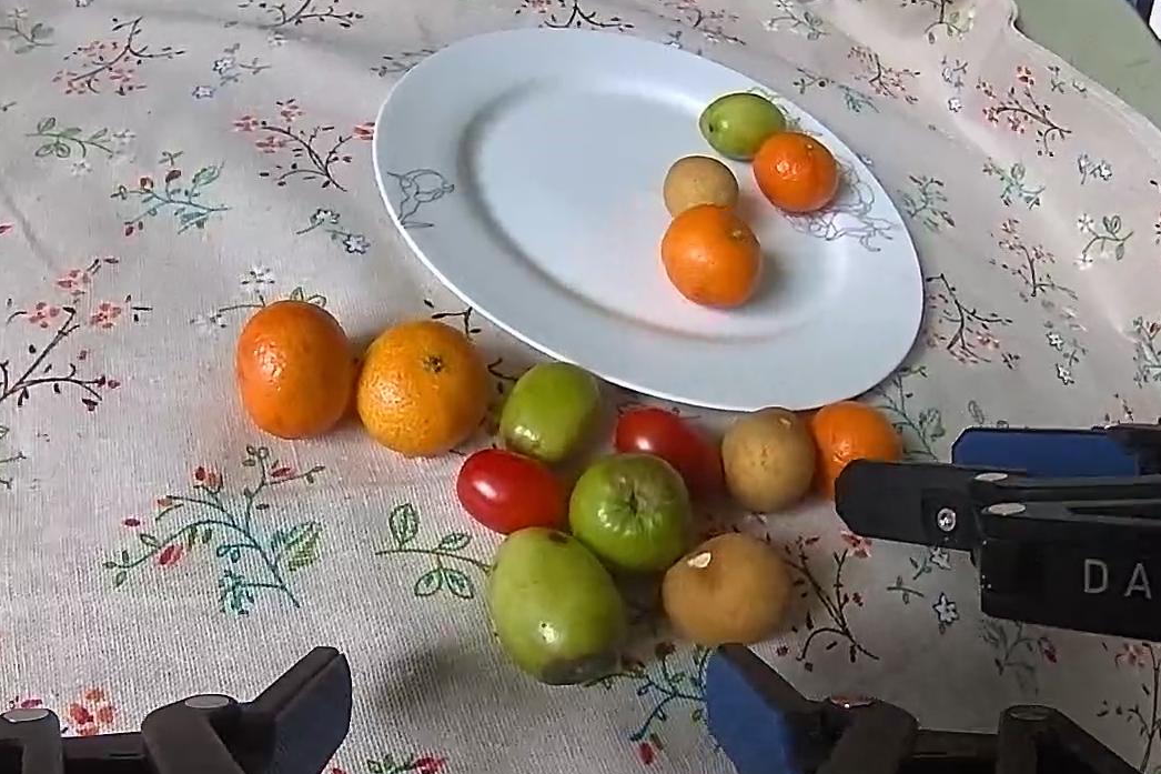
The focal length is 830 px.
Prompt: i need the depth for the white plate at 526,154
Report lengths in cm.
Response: around 28.6 cm

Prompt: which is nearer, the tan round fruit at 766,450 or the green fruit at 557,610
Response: the green fruit

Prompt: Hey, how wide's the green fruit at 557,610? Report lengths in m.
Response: around 0.027 m

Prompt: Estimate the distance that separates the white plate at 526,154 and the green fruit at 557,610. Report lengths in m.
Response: around 0.183 m

